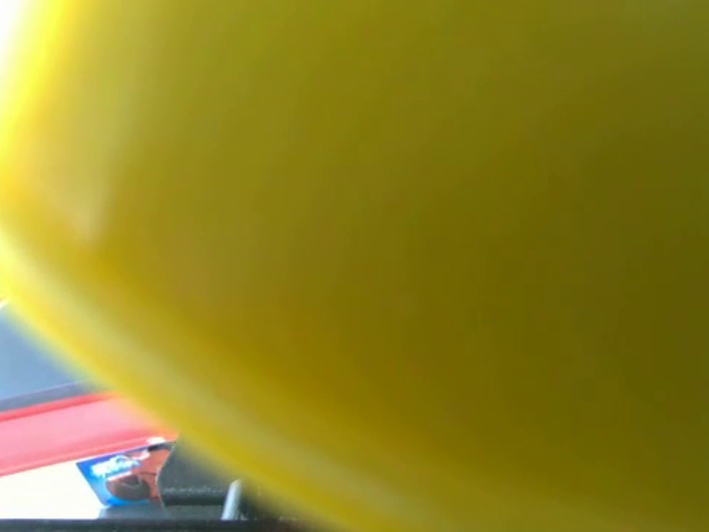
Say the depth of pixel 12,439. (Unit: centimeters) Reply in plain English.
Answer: The camera is 27.2 cm from pixel 12,439.
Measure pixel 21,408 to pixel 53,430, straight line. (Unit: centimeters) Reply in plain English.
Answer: They're about 2.0 cm apart.
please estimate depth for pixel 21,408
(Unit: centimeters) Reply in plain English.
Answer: It's 27.1 cm away.
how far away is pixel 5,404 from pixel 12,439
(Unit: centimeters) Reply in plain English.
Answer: About 2.0 cm apart.
